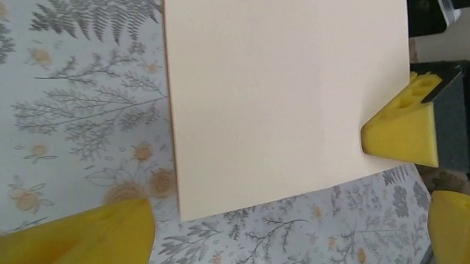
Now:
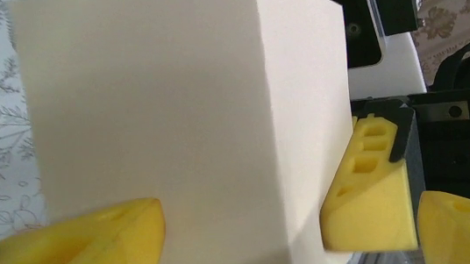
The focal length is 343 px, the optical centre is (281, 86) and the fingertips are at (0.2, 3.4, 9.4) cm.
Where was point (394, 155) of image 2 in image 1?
[426, 99]
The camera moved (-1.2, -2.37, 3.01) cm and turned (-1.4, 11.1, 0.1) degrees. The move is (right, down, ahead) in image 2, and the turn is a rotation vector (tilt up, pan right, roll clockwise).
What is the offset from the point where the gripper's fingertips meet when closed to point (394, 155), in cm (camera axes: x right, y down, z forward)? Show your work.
Match in image 1: (426, 99)
Lens distortion: small
Without the rotation = (426, 99) rotated by (1.4, -11.1, -0.1) degrees = (353, 90)
Shift in y = 90 - 155 = -65 px
Pixels from centre = 90 - 86 = 4 px
Depth = (focal length × move down - pixels from centre × move ahead) / shift = (343 × (-2.37) - 4 × 3.01) / (-65) = (-812.91 - 12.04) / (-65) = -824.95 / (-65) = 12.7 cm
Right of the camera = (x - centre x) × depth / focal length = (394 - 281) × 12.7 / 343 = 4.2 cm
Down from the camera = (y - centre y) × depth / focal length = (155 - 86) × 12.7 / 343 = 2.6 cm
From the fingertips = (right, down, depth) - fingertips = (4.2, 2.6, 12.7) - (0.2, 3.4, 9.4) = (4.0, -0.8, 3.3) cm
Is that point where the fingertips would close? no
